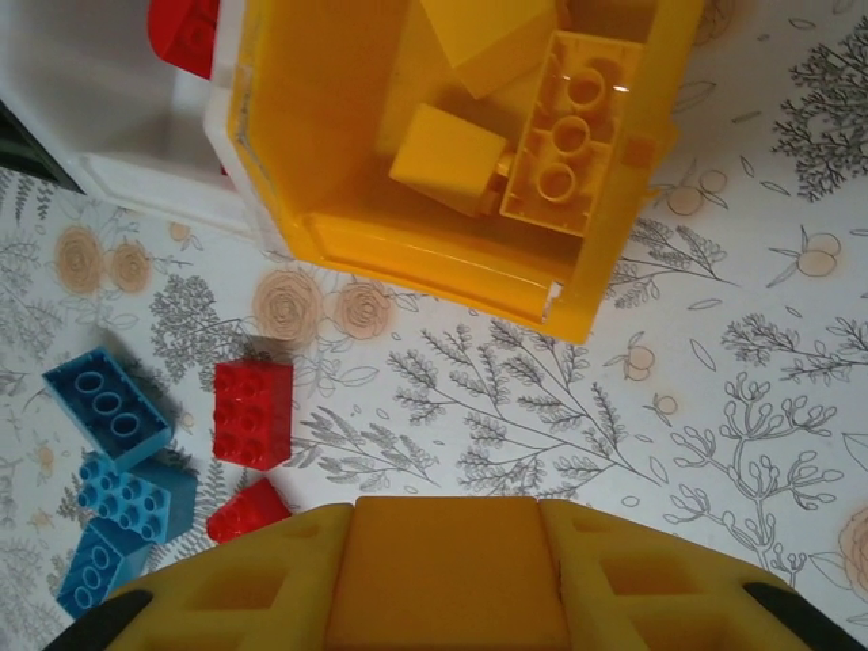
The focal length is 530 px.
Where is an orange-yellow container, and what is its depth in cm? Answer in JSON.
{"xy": [407, 251], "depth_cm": 18.4}
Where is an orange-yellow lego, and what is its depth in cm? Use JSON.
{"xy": [441, 583], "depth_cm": 7.3}
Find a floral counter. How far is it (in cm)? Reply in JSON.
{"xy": [705, 407], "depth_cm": 19.6}
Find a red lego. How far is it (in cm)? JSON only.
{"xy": [252, 414], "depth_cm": 24.4}
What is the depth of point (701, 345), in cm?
19.5
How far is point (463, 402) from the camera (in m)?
0.23
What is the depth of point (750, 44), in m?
0.18
